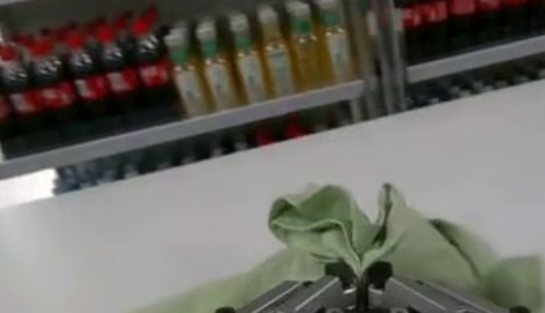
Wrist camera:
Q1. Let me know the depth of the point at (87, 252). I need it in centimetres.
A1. Maybe 47.0 centimetres.

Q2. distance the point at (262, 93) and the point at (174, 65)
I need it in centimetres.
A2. My estimate is 20.7 centimetres.

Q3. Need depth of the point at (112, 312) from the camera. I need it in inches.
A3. 14.7 inches.

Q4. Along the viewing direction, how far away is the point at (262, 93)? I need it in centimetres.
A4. 107.2 centimetres, roughly.

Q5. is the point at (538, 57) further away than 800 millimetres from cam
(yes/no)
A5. Yes

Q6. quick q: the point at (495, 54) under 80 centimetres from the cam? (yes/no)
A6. No

